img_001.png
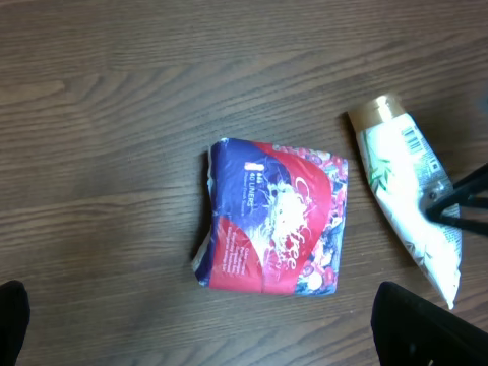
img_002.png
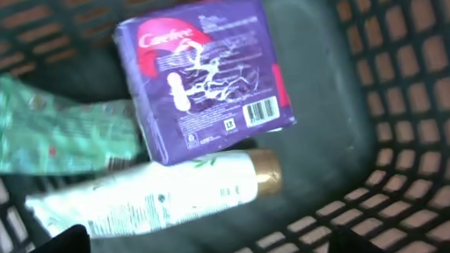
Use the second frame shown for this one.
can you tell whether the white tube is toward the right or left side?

left

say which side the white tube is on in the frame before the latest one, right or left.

right

